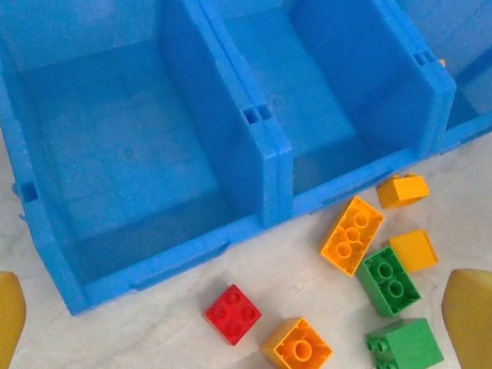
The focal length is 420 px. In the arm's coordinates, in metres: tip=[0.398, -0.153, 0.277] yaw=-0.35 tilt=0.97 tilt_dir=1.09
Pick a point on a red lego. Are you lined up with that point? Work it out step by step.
Red lego: at (233, 315)
Going straight down, the gripper lands at: (165, 342)
Error right in the image ≈ 0.048 m
Error up in the image ≈ 0.017 m
Image right, in the arm's axes = (cos(yaw), sin(yaw)) = (cos(-0.35), sin(-0.35)) = (0.939, -0.343)
Image up, in the arm's axes = (-sin(yaw), cos(yaw)) = (0.343, 0.939)
Move = error right × image right + error up × image up = 0.048 × (0.939, -0.343) + 0.017 × (0.343, 0.939) = (0.051, -0.001) m
New position = tip + move = (0.398, -0.153) + (0.051, -0.001) = (0.449, -0.154) m
Distance to move = √(0.051² + (-0.001)²) = 0.051 m
Lined up (within 0.02 m)? 0.051 ≥ 0.02, so no
